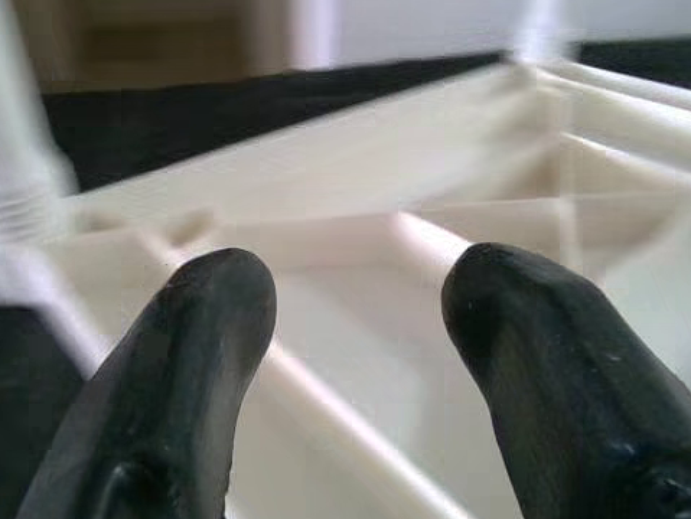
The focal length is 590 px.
Operator: From this vantage point, how far off is the spot at column 153, row 378, in millimeters? Just the number.
Robot: 62
Operator: Is it the case that the spot at column 481, row 317 is closer to the camera than the spot at column 186, row 424?
Robot: No
Operator: Range to the spot at column 196, row 351, in millimeters? Just the number.
Robot: 67
Operator: Length of the straight line joining the spot at column 638, row 371 and the spot at column 196, row 351, in millimeters? Just the number.
Robot: 48
Operator: Range to the spot at column 632, row 170, in millimeters? Just the number.
Robot: 363
